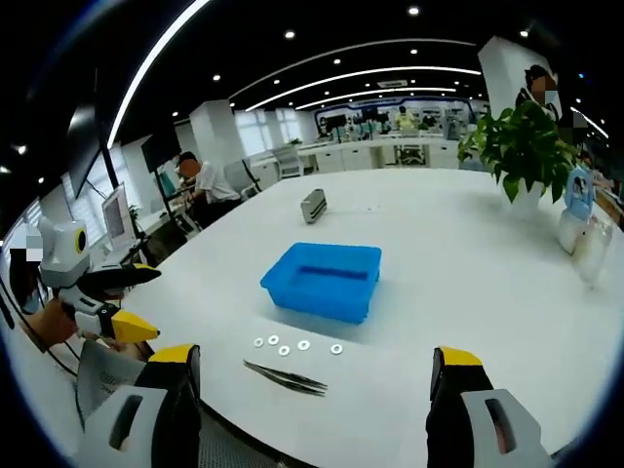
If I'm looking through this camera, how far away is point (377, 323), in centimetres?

26 centimetres

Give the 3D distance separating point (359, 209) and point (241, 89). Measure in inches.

168 inches

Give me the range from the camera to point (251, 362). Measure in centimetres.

25 centimetres

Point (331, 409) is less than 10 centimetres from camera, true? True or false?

False

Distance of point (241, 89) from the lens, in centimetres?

307 centimetres

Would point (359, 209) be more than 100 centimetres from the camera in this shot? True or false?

False

